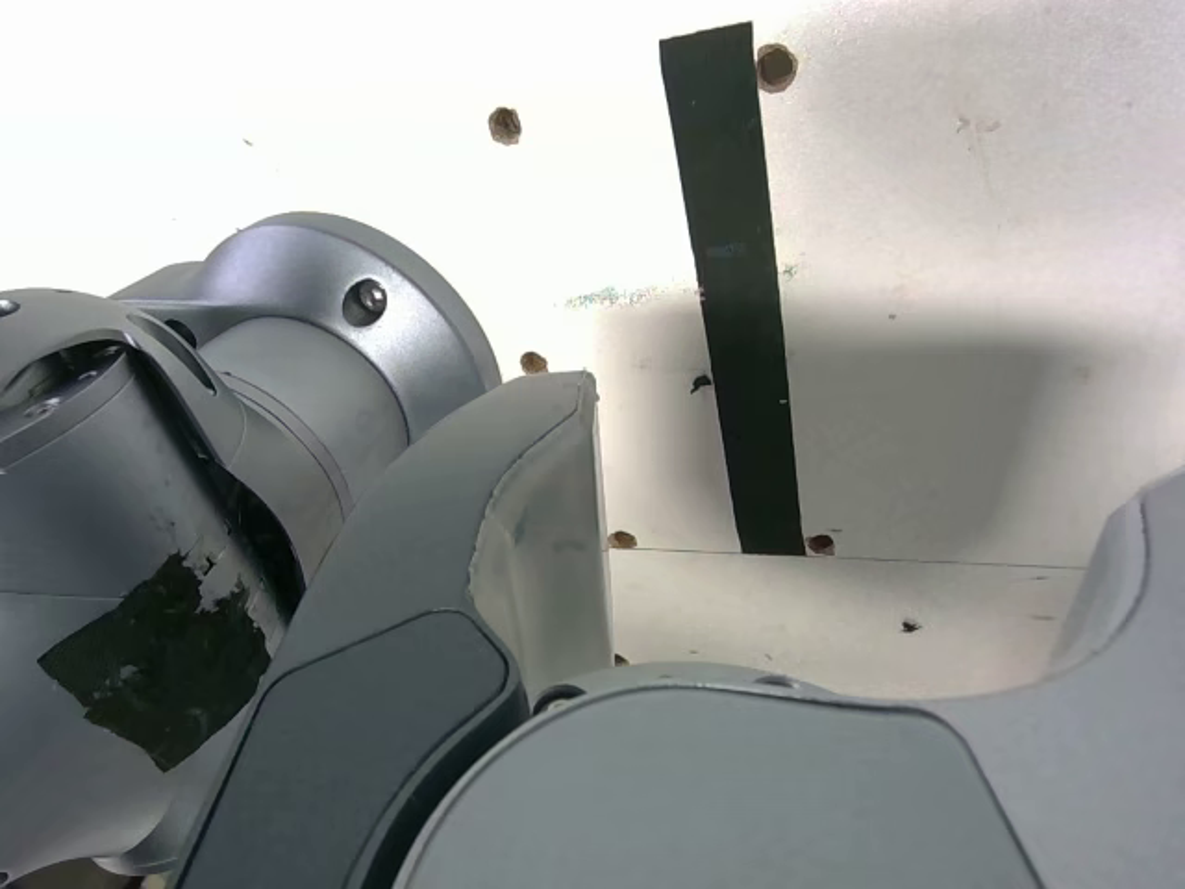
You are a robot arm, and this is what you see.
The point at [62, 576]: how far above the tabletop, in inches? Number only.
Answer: 4.5
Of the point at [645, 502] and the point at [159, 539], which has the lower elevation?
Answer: point at [645, 502]
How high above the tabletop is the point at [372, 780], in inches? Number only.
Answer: 5.8
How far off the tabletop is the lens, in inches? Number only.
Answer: 6.8
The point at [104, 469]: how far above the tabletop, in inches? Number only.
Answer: 3.9
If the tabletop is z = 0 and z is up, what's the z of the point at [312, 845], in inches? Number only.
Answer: 6.1
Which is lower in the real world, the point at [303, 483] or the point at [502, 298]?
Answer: point at [502, 298]
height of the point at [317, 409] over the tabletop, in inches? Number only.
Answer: 1.8
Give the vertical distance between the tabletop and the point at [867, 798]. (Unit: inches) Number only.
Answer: 5.6
